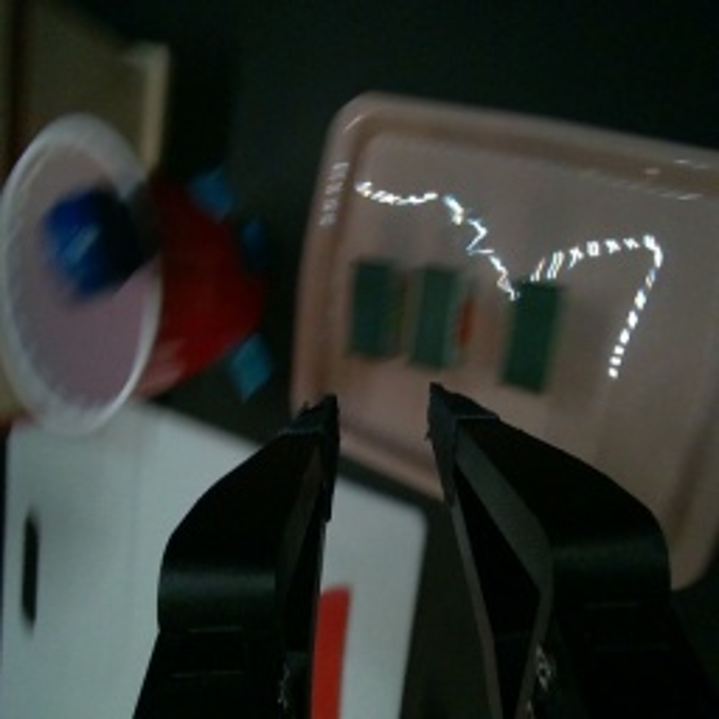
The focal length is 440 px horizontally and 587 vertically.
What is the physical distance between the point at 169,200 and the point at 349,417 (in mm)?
127

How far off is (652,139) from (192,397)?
0.927ft

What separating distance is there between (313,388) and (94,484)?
0.200m

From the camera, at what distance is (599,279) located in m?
0.209

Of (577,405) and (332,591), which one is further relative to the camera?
(332,591)

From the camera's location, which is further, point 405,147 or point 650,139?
point 405,147

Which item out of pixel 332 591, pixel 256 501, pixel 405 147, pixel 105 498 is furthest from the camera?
pixel 105 498

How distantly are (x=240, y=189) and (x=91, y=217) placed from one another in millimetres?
130

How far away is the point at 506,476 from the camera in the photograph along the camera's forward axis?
87mm

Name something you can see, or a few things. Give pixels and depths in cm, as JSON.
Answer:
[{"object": "pink tray", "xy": [605, 214], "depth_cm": 20.7}]

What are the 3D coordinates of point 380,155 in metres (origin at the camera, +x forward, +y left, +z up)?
(0.243, -0.010, 0.085)

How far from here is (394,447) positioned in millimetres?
248

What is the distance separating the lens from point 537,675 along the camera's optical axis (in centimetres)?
7.7

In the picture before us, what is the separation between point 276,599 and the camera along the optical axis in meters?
0.070

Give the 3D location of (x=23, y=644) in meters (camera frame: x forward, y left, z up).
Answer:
(0.375, 0.291, -0.183)

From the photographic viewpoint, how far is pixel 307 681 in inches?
3.94

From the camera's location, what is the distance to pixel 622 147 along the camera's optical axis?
20.0cm

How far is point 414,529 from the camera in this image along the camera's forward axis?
24.8 centimetres
